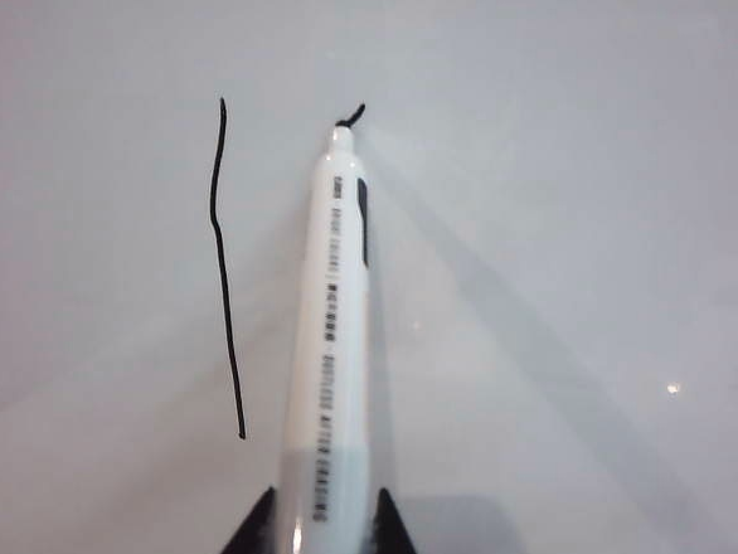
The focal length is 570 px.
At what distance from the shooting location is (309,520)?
0.283 ft

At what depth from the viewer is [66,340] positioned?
0.791 feet

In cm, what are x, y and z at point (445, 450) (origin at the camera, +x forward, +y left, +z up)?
(18.6, -2.5, -5.6)

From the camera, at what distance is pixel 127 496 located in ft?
0.862

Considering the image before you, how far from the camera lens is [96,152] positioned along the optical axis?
0.667ft

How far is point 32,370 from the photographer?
0.257 meters

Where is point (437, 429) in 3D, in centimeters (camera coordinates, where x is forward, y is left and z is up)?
(18.5, -2.2, -5.0)

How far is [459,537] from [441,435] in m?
0.040

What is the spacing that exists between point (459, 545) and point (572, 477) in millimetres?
51

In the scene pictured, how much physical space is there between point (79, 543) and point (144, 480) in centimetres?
6.5

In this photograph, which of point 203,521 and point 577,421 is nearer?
point 577,421

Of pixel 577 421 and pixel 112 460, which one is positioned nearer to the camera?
pixel 577 421

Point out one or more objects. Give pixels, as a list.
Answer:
- short tick [355,112]

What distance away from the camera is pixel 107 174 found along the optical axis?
20.4 centimetres

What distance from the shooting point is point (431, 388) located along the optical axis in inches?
7.15

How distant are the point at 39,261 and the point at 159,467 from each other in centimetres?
9.8

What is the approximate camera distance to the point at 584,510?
17.3 cm
